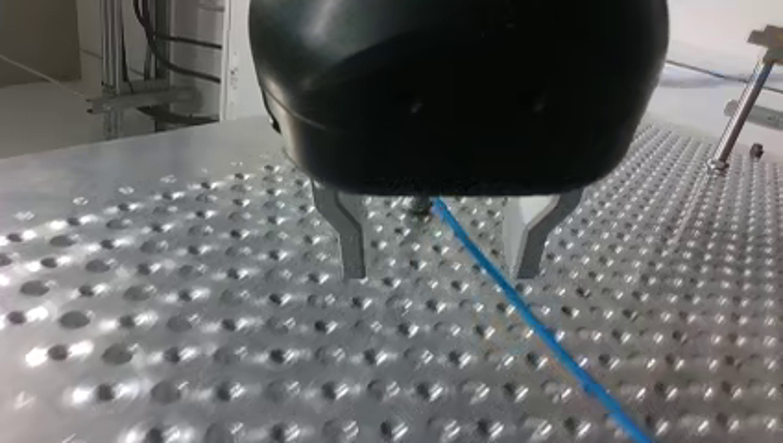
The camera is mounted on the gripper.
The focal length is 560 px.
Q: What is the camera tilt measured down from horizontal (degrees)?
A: around 26°
